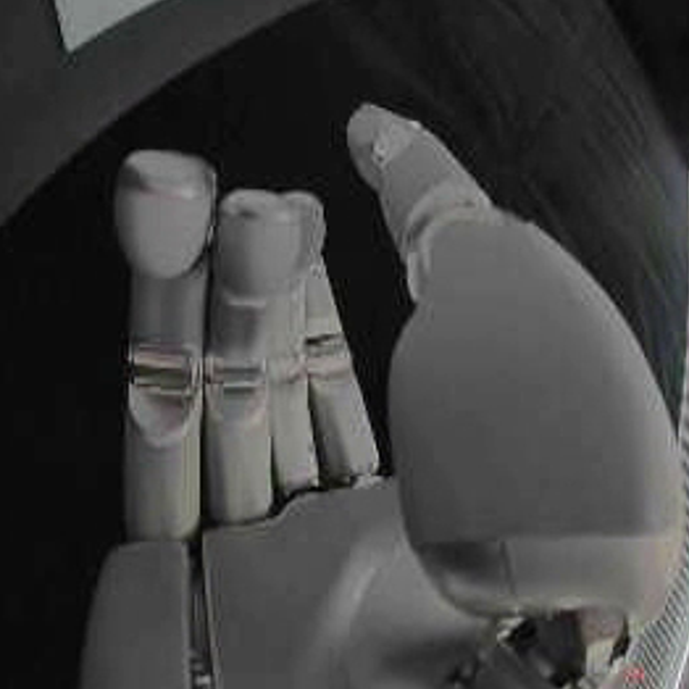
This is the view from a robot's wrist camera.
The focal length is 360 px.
Measured point to point, the surface at (593, 216) and the surface at (537, 93) are 44.0 cm apart.
Measured point to point, the surface at (621, 172) and the surface at (571, 198) are 61.7 cm apart.
Measured point to point, the surface at (382, 1) and the surface at (458, 106) are 31.9 cm apart.
Between the surface at (458, 106) and the surface at (621, 172), the one more in the foreground is the surface at (458, 106).
Seen from the camera, the surface at (537, 93) lies at a depth of 101.5 cm.
The picture puts the surface at (382, 1) at a depth of 75.9 cm.
